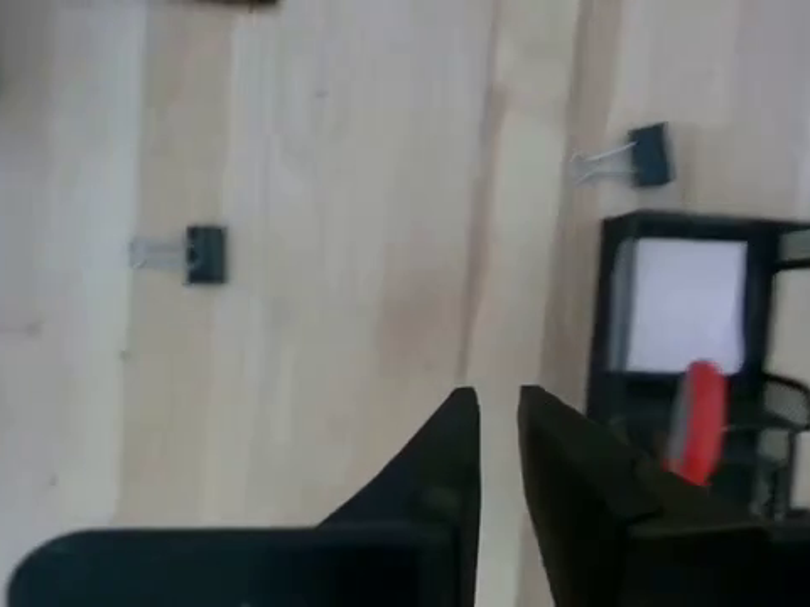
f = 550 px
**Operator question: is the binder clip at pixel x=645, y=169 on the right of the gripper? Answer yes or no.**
Yes.

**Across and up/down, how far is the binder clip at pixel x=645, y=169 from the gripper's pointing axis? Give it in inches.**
Right: 4.0 in, up: 1.0 in.

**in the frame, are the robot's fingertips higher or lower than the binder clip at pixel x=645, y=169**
Lower.

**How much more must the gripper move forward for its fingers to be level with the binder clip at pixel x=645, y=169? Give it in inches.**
8.3 in.

